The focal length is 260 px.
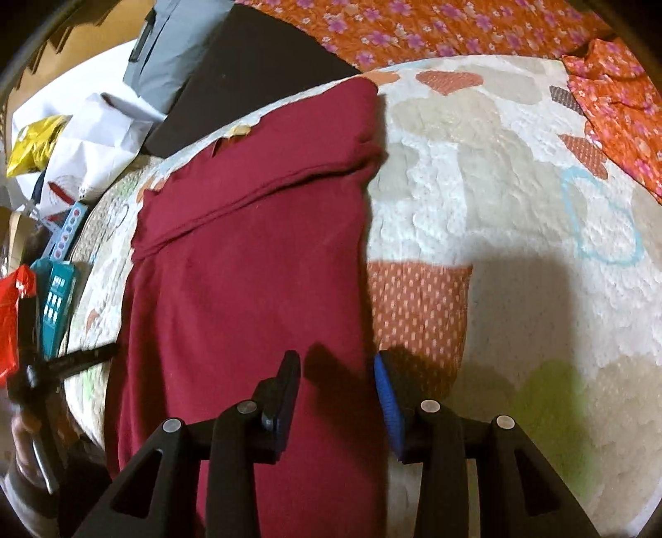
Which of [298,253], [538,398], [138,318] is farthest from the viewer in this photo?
[138,318]

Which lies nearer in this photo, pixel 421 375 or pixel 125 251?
pixel 421 375

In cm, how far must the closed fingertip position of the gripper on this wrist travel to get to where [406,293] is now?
5.5

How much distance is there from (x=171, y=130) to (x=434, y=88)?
0.65 meters

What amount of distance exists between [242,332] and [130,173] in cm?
81.7

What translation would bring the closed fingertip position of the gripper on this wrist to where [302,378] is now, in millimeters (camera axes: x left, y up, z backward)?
(18, -9, -3)

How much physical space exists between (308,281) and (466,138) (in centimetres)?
18.2

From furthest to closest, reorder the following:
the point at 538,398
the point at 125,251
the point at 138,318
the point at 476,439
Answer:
1. the point at 125,251
2. the point at 138,318
3. the point at 538,398
4. the point at 476,439

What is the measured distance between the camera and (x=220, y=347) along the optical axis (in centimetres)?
16.3

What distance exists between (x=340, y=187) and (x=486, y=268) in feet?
0.37

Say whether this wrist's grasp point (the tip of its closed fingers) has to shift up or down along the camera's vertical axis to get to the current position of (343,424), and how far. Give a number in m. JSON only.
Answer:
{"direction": "down", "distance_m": 0.029}

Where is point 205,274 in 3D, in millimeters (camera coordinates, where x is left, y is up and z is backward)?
(111, 16, -202)

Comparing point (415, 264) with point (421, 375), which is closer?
point (421, 375)

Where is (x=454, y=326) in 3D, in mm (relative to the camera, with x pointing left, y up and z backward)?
(-64, -17, -123)

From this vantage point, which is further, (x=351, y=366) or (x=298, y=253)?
(x=298, y=253)

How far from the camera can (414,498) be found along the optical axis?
93 mm

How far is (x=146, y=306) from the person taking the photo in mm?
224

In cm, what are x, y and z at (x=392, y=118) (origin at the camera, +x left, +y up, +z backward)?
(-6.0, 17.8, -21.1)

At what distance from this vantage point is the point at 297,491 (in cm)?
10.8

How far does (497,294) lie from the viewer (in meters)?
0.12

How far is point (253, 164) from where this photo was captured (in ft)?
0.74

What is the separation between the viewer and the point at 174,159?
0.47m

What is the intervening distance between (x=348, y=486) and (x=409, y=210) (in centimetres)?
17.2

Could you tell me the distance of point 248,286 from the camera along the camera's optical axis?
0.574 ft

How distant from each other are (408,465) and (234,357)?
4.86 inches

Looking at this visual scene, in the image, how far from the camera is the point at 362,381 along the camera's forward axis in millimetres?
123

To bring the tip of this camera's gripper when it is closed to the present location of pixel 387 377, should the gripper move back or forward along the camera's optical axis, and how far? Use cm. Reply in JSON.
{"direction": "back", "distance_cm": 3.3}
